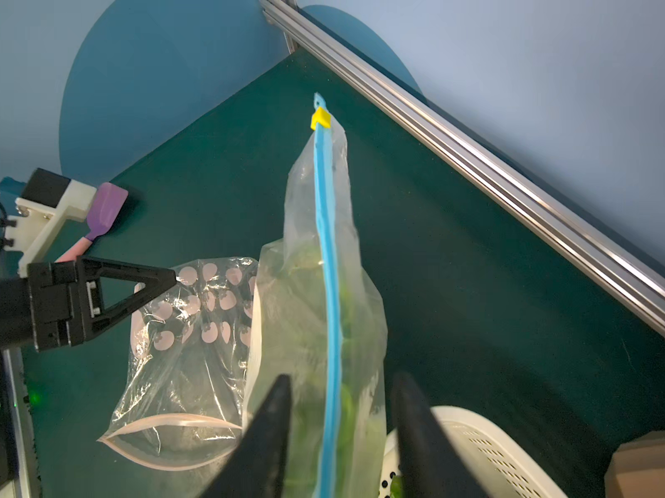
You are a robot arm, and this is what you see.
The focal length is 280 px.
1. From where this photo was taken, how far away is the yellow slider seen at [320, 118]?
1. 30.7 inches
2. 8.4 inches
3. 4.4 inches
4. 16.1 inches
3
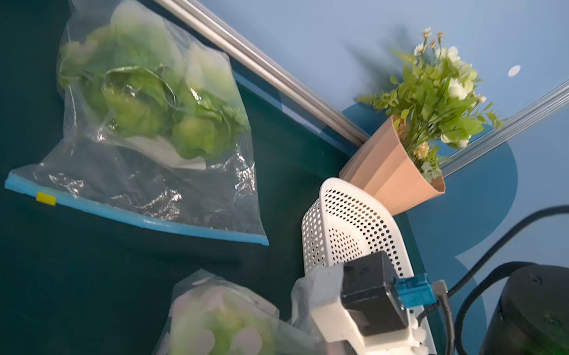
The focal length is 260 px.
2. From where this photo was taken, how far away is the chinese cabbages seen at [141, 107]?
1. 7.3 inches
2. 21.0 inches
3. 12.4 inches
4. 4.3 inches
3
